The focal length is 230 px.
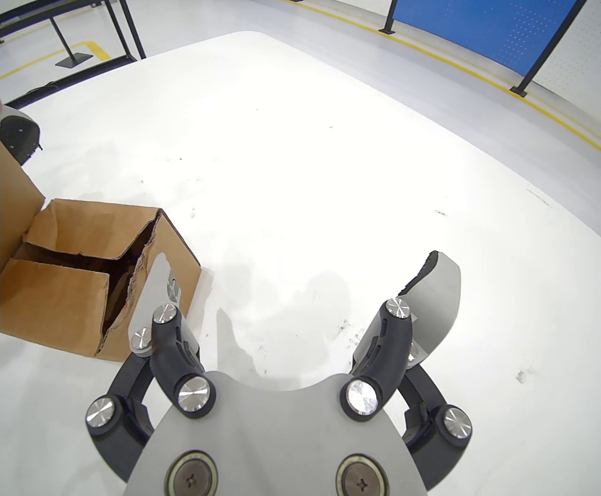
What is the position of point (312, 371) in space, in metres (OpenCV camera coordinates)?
(0.022, 0.092, 0.167)

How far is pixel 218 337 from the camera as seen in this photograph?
7.04 inches

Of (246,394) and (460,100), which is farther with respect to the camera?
(460,100)

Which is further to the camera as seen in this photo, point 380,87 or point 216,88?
point 380,87

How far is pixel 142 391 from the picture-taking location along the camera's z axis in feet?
0.27

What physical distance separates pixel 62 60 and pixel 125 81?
9.122 ft

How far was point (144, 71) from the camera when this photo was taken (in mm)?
388

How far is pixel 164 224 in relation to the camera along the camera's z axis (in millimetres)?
137

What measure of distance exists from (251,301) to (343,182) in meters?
0.17

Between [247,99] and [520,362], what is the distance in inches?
17.26

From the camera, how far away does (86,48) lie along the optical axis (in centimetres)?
200.0

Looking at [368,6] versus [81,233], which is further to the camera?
[368,6]

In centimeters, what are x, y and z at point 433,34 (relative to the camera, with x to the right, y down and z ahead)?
(145.0, -204.5, 191.5)

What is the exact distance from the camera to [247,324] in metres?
0.18

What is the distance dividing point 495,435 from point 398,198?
21.4 cm

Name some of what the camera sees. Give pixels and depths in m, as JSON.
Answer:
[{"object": "counter", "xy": [328, 164], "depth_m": 0.269}, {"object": "carton", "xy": [79, 282], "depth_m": 0.118}]

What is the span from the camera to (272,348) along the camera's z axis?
6.87 inches

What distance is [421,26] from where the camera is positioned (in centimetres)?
192.7
